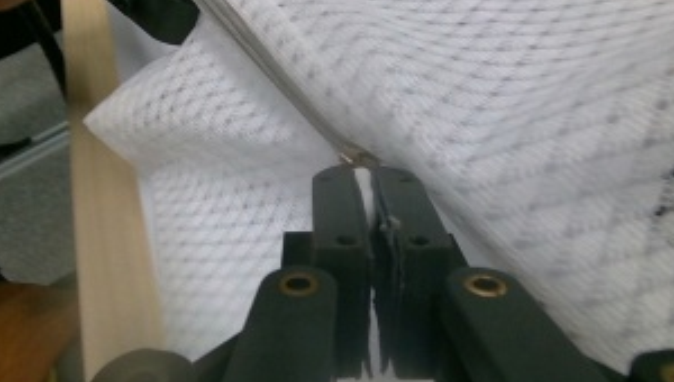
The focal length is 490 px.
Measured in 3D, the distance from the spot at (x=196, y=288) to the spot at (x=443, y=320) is 5 inches.
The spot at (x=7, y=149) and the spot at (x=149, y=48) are 50 inches apart.
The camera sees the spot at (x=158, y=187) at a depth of 7 inches.
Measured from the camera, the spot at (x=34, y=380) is 10 inches away.
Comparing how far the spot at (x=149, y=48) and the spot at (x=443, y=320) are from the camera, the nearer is the spot at (x=443, y=320).
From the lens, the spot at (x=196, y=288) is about 7 inches away.
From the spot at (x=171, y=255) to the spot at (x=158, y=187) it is 1 inch.
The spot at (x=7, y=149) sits 49 inches from the camera.
